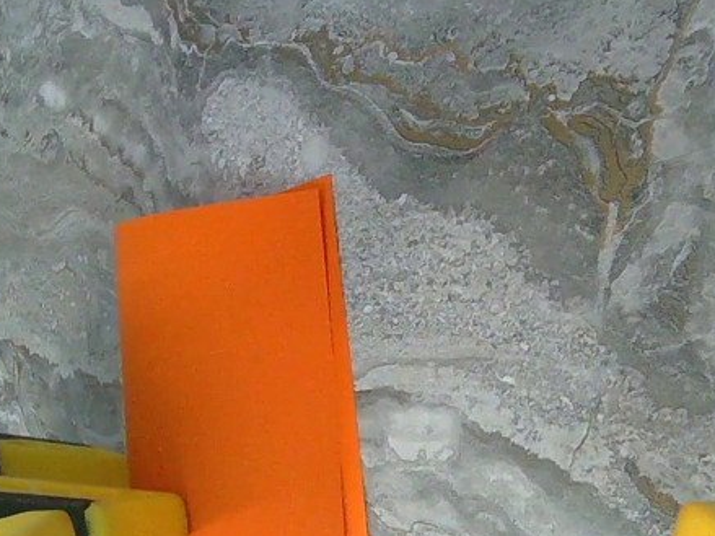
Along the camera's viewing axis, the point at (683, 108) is 5.2in out.
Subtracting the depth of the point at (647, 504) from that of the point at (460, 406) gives 1.3in.
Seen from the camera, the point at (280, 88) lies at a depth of 8.5in.
